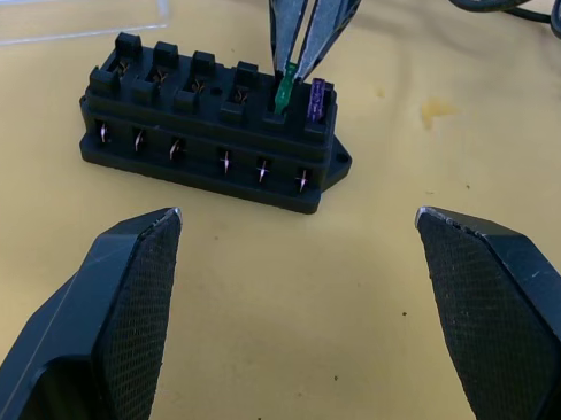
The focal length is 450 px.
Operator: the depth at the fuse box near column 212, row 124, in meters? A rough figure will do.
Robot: Approximately 0.16 m.
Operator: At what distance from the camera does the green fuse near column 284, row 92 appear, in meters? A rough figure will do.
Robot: Approximately 0.16 m.
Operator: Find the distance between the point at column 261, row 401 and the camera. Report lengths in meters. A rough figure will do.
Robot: Approximately 0.13 m.
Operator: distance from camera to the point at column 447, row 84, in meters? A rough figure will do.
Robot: Approximately 0.24 m.
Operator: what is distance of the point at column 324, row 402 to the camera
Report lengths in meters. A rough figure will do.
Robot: Approximately 0.13 m.
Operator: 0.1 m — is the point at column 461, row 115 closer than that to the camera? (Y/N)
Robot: N.
